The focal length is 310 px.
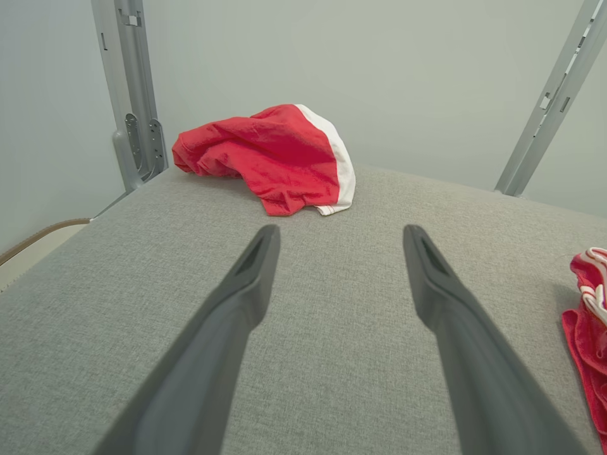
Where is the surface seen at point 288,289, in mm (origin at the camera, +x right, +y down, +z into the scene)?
(-13, 54, 275)

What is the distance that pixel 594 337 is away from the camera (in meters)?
0.229

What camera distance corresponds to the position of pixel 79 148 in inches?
26.63

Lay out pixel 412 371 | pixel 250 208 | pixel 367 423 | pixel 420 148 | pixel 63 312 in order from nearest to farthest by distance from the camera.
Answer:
pixel 367 423
pixel 412 371
pixel 63 312
pixel 250 208
pixel 420 148

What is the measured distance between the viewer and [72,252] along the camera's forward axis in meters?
0.309

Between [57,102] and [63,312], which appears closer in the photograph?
[63,312]

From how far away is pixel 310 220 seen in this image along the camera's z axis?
354mm

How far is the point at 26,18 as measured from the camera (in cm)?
50.8

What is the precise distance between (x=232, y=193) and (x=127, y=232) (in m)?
0.122

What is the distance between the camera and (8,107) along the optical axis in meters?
0.517

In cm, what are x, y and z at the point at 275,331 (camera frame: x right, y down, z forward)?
(-2.1, 8.1, 24.5)

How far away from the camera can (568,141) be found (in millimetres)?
678

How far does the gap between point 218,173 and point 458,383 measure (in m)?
0.370

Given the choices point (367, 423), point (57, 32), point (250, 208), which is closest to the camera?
point (367, 423)

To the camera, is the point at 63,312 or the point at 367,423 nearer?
the point at 367,423

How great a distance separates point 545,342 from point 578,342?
2.4 cm

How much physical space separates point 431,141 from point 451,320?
787 millimetres

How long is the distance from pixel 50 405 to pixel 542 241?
49.7 centimetres

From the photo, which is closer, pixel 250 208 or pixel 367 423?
pixel 367 423

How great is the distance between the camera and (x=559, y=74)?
61.0 cm

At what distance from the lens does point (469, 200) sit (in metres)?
0.443

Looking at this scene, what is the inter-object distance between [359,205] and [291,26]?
53.3 centimetres

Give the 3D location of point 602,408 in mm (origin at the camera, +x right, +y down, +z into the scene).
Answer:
(219, 134, 201)
